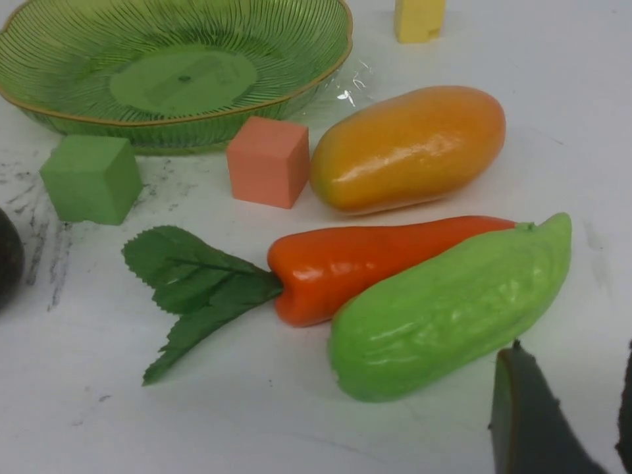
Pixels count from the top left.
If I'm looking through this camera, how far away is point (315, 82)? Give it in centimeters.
Approx. 36.8 centimeters.
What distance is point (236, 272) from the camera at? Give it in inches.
Approx. 9.8 inches.
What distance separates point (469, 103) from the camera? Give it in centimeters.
Approx. 31.8 centimeters.
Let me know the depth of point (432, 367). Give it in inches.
Approx. 8.8 inches.
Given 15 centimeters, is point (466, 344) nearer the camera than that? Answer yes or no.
No.
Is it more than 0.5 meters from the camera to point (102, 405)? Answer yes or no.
No.
